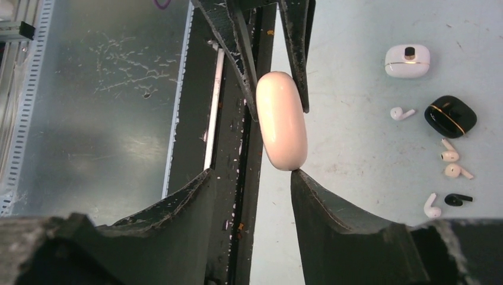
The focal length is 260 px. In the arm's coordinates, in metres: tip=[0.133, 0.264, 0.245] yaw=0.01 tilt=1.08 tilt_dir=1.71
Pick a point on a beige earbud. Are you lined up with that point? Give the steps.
Beige earbud: pixel (455, 169)
Spot straight below the gripper: (293, 182)
Offset right in the image ~ 0.204 m
Offset up in the image ~ 0.011 m
Image right, in the arm's axes = (cos(yaw), sin(yaw)) = (cos(0.01), sin(0.01)) = (1.000, 0.010)
Image up, in the arm's axes = (-sin(yaw), cos(yaw)) = (-0.010, 1.000)
Move = offset right * image right + offset up * image up = 0.204 * (1.000, 0.010) + 0.011 * (-0.010, 1.000) = (0.204, 0.013) m
New position = tip + move = (0.133, 0.264) + (0.204, 0.013) = (0.337, 0.277) m
Distance to move = sqrt(0.204**2 + 0.013**2) = 0.204 m
Lined up (within 0.02 m)? 0.204 >= 0.02, so no
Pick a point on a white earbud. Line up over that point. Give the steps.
White earbud: pixel (397, 114)
Spot straight below the gripper: (293, 182)
Offset right in the image ~ 0.144 m
Offset up in the image ~ 0.087 m
Image right, in the arm's axes = (cos(yaw), sin(yaw)) = (cos(0.01), sin(0.01)) = (1.000, 0.010)
Image up, in the arm's axes = (-sin(yaw), cos(yaw)) = (-0.010, 1.000)
Move = offset right * image right + offset up * image up = 0.144 * (1.000, 0.010) + 0.087 * (-0.010, 1.000) = (0.143, 0.088) m
New position = tip + move = (0.133, 0.264) + (0.143, 0.088) = (0.276, 0.352) m
Distance to move = sqrt(0.143**2 + 0.088**2) = 0.168 m
Lined up before the move (within 0.02 m)? 0.168 >= 0.02, so no
